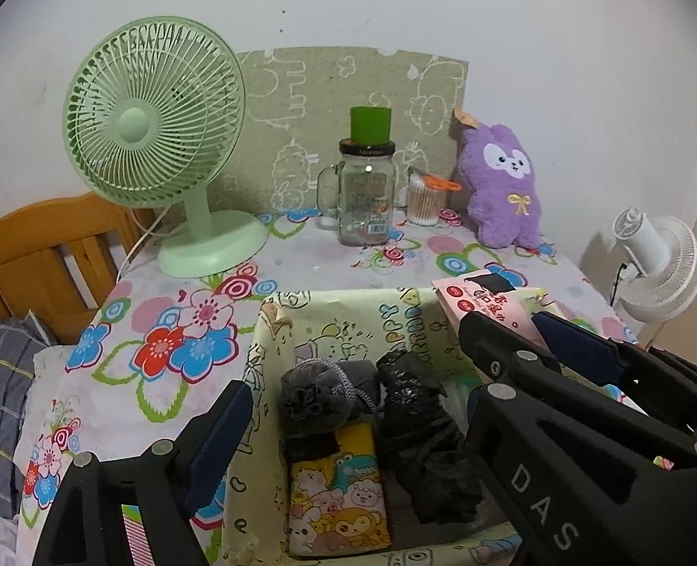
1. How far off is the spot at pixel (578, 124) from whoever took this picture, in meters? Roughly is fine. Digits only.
0.45
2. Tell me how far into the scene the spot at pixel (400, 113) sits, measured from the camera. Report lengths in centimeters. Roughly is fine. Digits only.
45
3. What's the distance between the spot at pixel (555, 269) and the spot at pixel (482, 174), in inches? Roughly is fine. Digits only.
7
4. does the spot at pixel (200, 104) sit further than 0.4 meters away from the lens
nope
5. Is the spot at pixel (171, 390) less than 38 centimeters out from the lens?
yep
